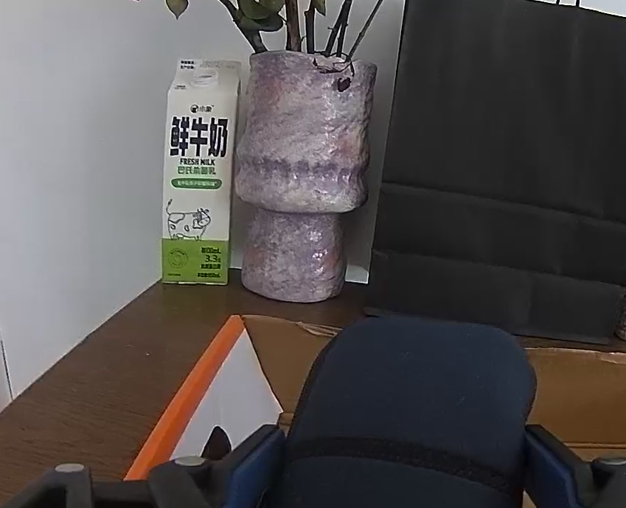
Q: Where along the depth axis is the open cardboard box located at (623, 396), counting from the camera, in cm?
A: 30.3 centimeters
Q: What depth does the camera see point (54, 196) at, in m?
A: 0.690 meters
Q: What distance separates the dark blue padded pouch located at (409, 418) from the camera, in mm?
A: 126 millimeters
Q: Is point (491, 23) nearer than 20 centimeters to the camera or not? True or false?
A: false
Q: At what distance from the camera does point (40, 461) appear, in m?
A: 0.278 meters
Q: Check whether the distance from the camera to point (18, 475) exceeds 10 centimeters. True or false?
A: true
